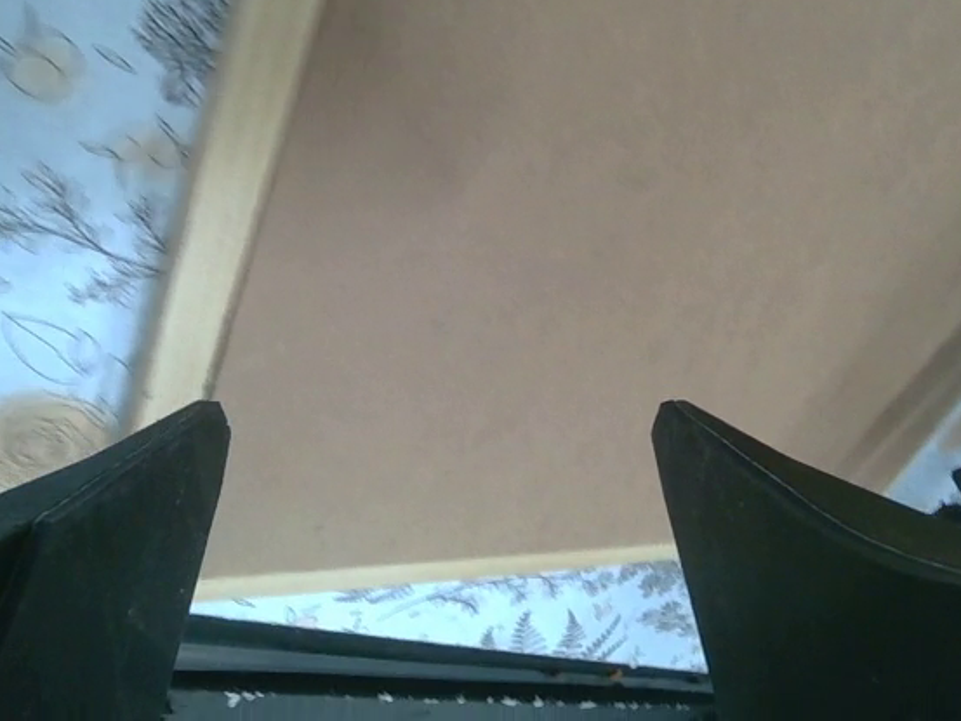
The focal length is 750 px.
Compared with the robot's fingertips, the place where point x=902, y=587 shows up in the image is lower.
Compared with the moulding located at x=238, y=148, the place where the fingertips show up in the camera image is lower.
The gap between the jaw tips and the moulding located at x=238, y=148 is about 7cm.
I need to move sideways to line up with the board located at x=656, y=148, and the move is 6cm to the right.
